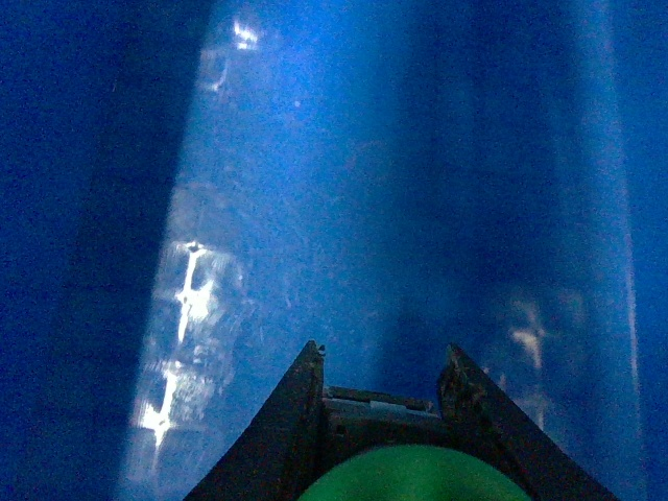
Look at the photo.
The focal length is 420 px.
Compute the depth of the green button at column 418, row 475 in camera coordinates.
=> About 2.5in.
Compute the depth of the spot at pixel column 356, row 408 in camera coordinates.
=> About 3.5in.
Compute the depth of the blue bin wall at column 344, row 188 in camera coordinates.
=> About 8.8in.
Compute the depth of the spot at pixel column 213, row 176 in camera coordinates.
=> About 8.7in.
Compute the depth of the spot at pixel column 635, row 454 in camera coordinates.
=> About 7.8in.
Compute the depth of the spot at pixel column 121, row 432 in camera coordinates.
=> About 7.3in.
